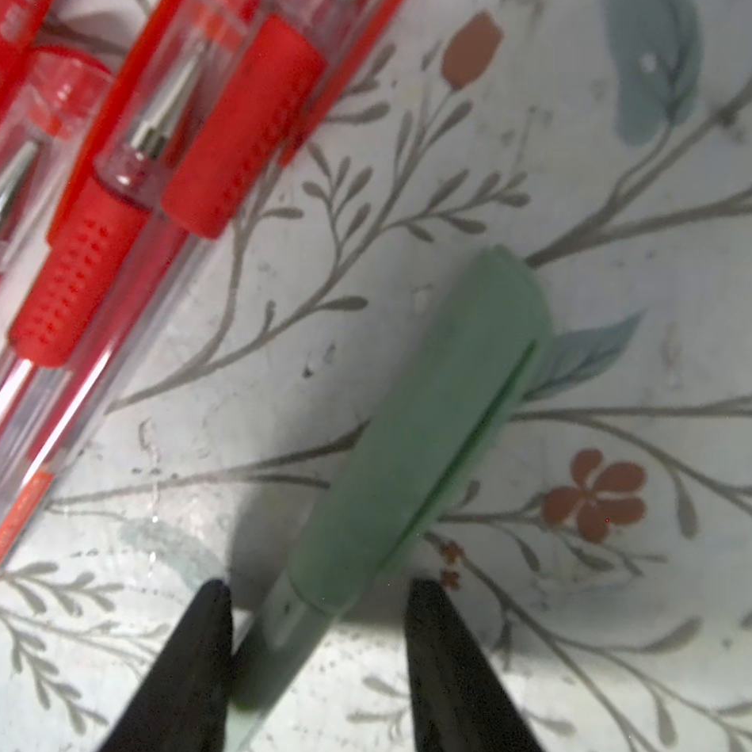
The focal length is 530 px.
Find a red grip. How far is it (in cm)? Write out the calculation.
Location: (273, 79)
Edge pixels: (183, 226), (301, 34)
Size in pixels = √((301 − 183)² + (226 − 34)²) = 225 px
Physical size ≈ 2.9 cm
Depth = focal length × physical size ÷ size in pixels = 530 × 2.9 ÷ 225 = 6.8 cm
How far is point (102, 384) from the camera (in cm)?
9.1
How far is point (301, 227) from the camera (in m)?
0.084
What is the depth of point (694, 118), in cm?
7.5
